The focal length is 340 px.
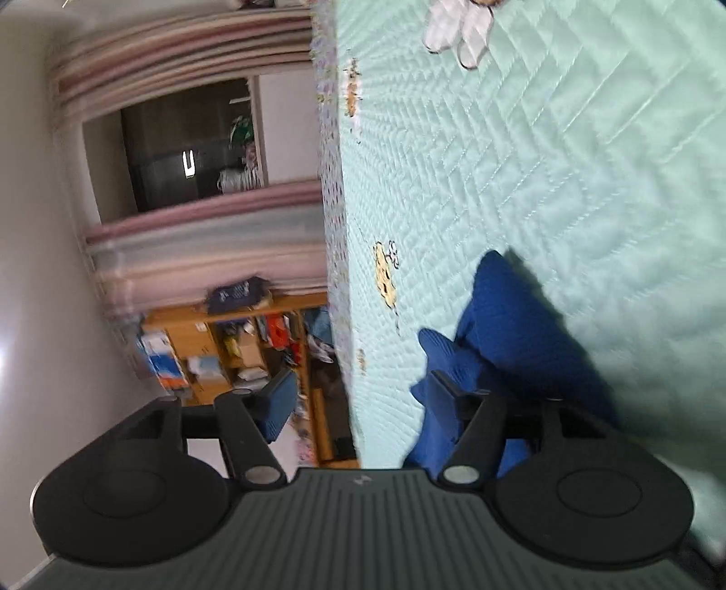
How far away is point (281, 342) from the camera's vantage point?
239.3 cm

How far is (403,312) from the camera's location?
34.2 centimetres

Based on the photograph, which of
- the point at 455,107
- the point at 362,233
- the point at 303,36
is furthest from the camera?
the point at 303,36

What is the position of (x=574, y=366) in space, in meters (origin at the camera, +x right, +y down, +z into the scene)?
(0.069, 0.023, 0.095)

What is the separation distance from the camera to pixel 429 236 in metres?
0.240

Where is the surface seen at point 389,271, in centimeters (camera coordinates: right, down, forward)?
(2.9, -2.9, 38.3)

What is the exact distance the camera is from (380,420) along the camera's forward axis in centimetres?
60.0

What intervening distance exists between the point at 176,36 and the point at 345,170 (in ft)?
6.386

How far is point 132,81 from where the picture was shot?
147.1cm

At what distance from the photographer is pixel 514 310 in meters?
0.122

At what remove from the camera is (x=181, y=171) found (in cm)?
256.8

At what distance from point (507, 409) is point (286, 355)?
8.464 feet

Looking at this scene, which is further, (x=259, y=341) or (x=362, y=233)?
(x=259, y=341)

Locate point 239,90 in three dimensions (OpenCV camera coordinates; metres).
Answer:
(-0.966, -1.595, 2.134)

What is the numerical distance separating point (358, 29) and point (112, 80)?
7.562ft

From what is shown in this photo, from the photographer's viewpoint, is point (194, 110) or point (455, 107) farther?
point (194, 110)

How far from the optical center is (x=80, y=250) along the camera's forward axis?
1963 mm

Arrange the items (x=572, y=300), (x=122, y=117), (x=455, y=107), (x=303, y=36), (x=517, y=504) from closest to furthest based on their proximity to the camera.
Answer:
1. (x=517, y=504)
2. (x=572, y=300)
3. (x=455, y=107)
4. (x=303, y=36)
5. (x=122, y=117)

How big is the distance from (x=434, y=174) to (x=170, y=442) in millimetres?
204

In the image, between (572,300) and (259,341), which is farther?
(259,341)

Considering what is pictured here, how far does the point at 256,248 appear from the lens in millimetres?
2304

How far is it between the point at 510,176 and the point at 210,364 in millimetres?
2654

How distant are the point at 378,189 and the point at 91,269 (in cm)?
280.1
